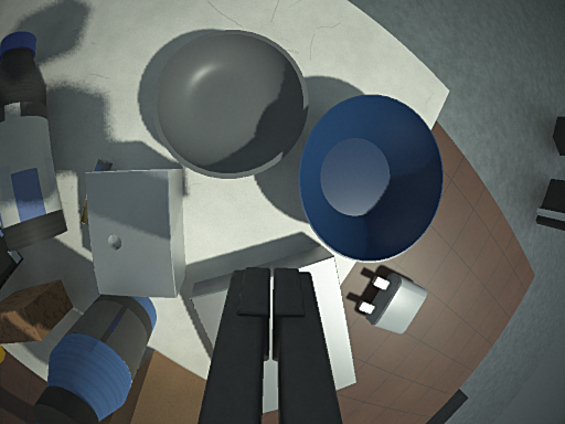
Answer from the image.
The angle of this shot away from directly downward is 14°.
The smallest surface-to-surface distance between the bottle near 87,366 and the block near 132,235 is 0.9 cm.
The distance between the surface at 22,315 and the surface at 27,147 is 10.5 cm.
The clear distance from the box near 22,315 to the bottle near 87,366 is 2.7 cm.
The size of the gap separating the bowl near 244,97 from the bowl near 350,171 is 0.6 cm.
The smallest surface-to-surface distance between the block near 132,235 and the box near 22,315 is 5.8 cm.
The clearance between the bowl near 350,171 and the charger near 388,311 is 3.3 cm.
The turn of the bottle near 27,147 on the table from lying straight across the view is 79°.
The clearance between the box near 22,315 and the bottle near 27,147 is 3.6 cm.
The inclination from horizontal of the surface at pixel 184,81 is 43°.
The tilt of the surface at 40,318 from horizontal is 90°.
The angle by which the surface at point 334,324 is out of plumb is 90°.
